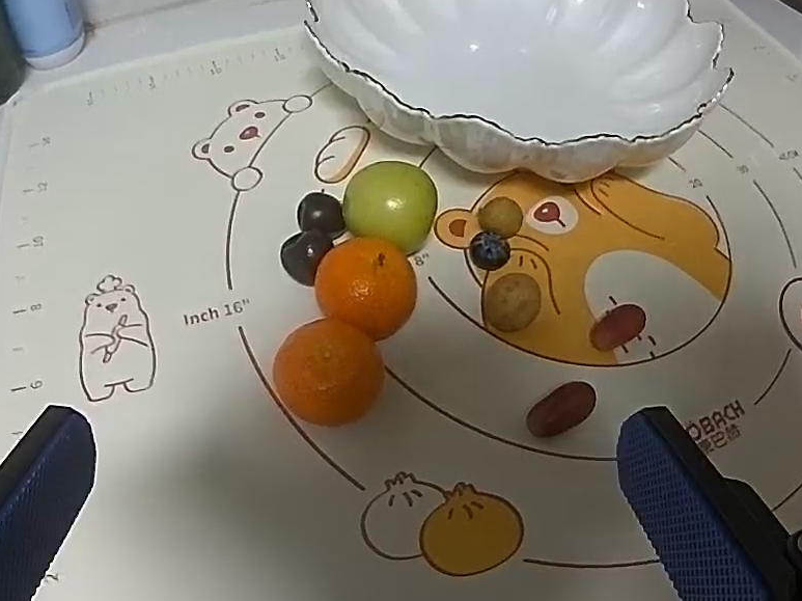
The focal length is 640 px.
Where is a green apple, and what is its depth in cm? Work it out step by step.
Location: (388, 206)
Opposite edges: (347, 186), (433, 220)
Size in pixels = √((433 − 347)² + (220 − 186)²) = 92 px
True size ≈ 4.5 cm
Depth = focal length × true size ÷ size in pixels = 640 × 4.5 ÷ 92 = 31.3 cm
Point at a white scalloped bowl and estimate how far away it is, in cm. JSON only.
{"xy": [508, 43], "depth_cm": 46.9}
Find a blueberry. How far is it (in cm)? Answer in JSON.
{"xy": [489, 248], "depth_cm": 32.2}
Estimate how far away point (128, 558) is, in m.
0.23
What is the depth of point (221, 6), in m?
0.53
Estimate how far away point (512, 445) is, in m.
0.26
